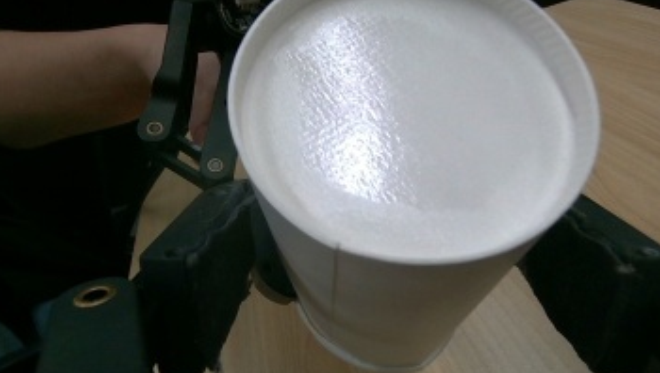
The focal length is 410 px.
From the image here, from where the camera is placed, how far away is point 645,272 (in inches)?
2.50

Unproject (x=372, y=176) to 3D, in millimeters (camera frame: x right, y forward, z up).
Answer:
(7, 63, 2)

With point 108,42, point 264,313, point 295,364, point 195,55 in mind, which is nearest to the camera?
point 195,55

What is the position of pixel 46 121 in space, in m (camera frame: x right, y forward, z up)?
(-0.214, 0.318, 0.049)

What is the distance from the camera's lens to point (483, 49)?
70mm

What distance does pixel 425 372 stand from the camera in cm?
20.6

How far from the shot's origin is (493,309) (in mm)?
222

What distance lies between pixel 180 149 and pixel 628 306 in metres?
0.126

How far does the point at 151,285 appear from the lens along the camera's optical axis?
6.9cm

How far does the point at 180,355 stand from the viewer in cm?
7.3

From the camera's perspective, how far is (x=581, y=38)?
0.436 metres

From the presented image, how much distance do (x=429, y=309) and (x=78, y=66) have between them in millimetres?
311

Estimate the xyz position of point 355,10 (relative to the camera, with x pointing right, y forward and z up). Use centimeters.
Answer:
(0.5, 7.4, 3.2)

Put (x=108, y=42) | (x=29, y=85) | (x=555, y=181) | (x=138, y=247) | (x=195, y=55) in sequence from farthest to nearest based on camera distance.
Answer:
(x=138, y=247) → (x=29, y=85) → (x=108, y=42) → (x=195, y=55) → (x=555, y=181)

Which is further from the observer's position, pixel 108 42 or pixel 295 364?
pixel 108 42

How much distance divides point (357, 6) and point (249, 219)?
4.9 centimetres

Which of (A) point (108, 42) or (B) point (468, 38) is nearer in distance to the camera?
(B) point (468, 38)

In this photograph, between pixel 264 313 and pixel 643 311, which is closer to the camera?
pixel 643 311

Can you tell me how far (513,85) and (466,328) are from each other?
0.183m

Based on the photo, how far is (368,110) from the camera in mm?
67

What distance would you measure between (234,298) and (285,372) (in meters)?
0.160

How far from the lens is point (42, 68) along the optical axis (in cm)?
29.7
